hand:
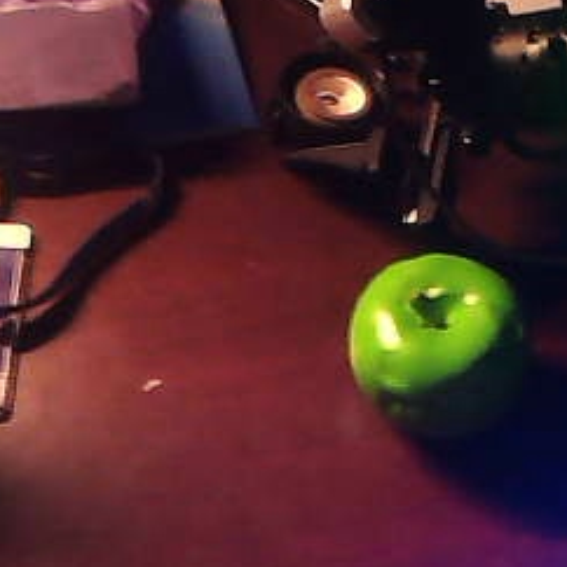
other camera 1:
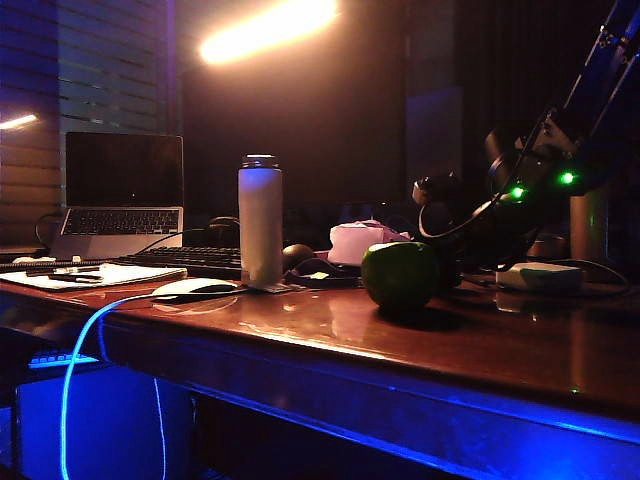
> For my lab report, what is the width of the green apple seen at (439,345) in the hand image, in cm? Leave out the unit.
7.6
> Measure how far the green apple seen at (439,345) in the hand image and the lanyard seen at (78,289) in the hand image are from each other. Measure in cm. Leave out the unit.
19.3
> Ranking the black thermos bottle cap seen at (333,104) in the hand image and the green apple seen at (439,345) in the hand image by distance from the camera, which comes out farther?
black thermos bottle cap
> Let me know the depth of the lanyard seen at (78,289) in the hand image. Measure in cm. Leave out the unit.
52.2
